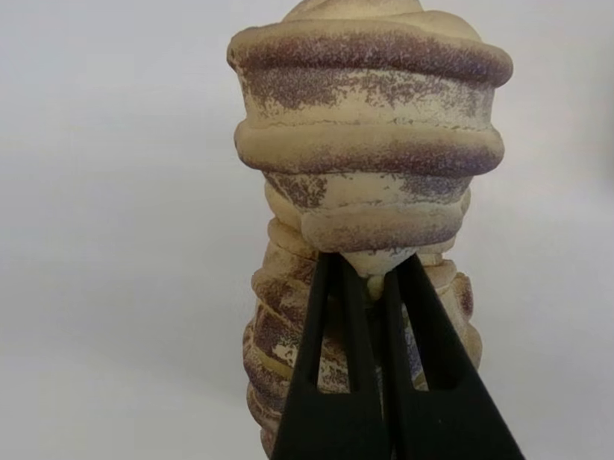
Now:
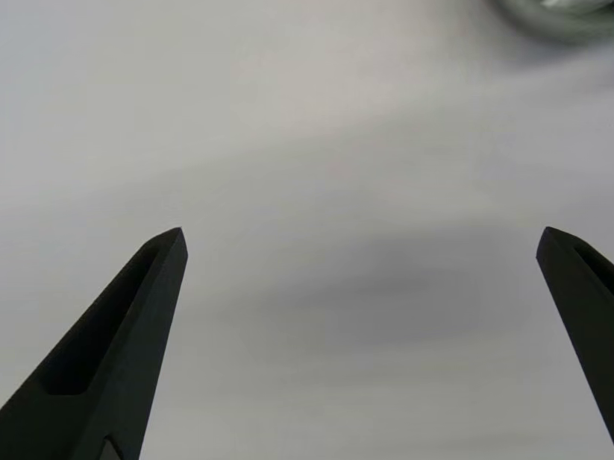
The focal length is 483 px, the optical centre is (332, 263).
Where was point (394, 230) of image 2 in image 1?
[487, 321]
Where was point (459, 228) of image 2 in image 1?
[544, 339]
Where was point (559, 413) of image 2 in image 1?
out of view
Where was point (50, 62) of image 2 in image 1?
[223, 57]
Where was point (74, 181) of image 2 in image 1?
[193, 170]
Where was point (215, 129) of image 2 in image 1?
hidden
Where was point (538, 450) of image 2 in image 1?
out of view
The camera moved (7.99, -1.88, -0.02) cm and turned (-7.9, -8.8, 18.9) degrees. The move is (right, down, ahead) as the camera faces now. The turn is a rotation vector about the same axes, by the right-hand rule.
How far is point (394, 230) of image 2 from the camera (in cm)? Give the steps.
In image 1: (487, 321)
Lens distortion: small
Without the rotation = (487, 321) rotated by (7.9, 8.8, -18.9) degrees = (573, 187)
Disparity in x = 573 - 394 = 179 px
Pixels from centre = 573 - 332 = 241 px
Depth = (focal length * move right - pixels from centre * move ahead) / disparity = (483 * 7.99 - 241 * (-0.02)) / 179 = (3859.17 - (-4.82)) / 179 = 3863.99 / 179 = 21.6 cm
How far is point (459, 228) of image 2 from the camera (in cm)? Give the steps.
In image 1: (544, 339)
Lens distortion: small
Without the rotation = (544, 339) rotated by (7.9, 8.8, -18.9) degrees = (641, 185)
Disparity in x = 641 - 459 = 182 px
Pixels from centre = 641 - 332 = 309 px
Depth = (focal length * move right - pixels from centre * move ahead) / disparity = (483 * 7.99 - 309 * (-0.02)) / 182 = (3859.17 - (-6.18)) / 182 = 3865.35 / 182 = 21.2 cm
